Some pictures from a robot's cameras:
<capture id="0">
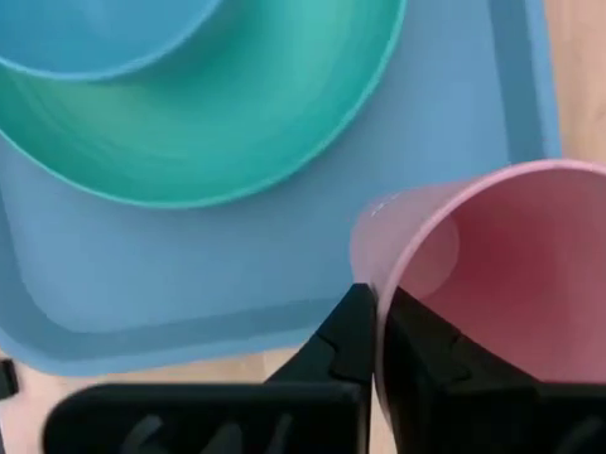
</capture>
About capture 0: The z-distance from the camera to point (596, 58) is 9 inches.
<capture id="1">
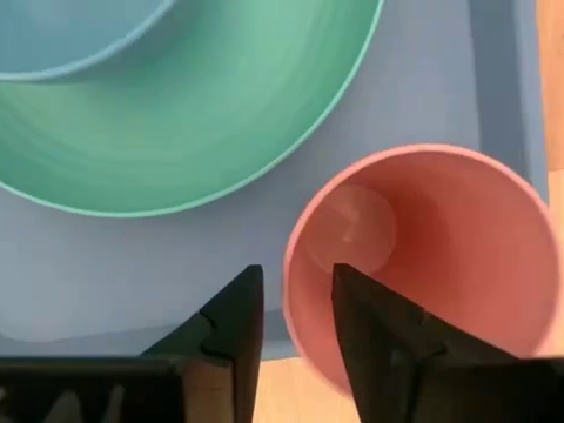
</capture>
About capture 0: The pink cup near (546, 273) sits 5 inches from the camera.
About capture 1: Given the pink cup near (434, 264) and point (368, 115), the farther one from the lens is point (368, 115).
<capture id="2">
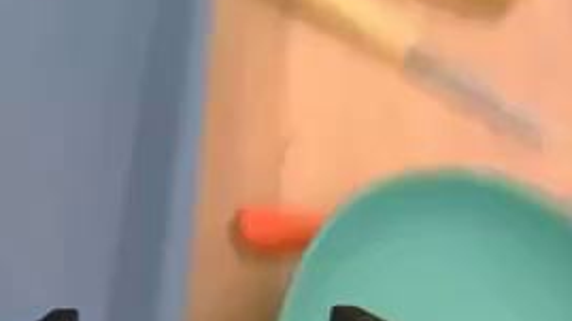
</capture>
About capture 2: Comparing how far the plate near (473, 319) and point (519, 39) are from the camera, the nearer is the plate near (473, 319).
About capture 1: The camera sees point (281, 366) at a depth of 9 inches.
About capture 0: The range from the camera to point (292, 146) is 9 inches.
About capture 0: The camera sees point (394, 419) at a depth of 3 inches.
